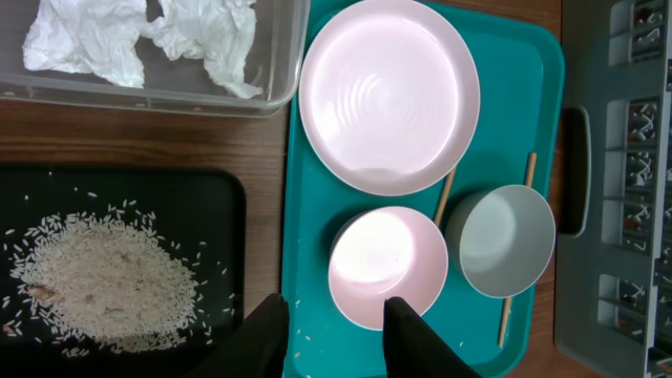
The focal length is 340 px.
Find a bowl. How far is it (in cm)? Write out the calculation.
Position in the image: (500, 231)
Edges: (490, 191), (516, 294)
Size in pixels = √((516 − 490)² + (294 − 191)²) = 106 px
Physical size ≈ 11.3 cm
Distance = focal length × physical size / size in pixels = 340 × 11.3 / 106 = 36.2 cm
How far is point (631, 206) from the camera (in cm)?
34.8
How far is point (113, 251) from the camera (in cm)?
29.6
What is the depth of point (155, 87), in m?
0.290
